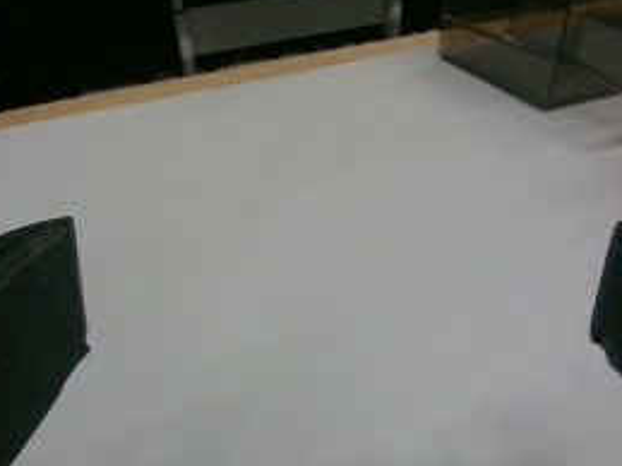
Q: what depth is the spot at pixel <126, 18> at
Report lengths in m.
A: 1.722m.
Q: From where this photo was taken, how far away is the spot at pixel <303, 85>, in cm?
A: 42.8cm.
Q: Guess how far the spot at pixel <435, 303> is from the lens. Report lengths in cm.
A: 22.2cm.
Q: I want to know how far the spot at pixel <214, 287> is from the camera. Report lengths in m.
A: 0.236m.
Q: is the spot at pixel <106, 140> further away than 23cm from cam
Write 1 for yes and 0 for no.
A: 1
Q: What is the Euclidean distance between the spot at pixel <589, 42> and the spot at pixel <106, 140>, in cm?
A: 32.9cm.
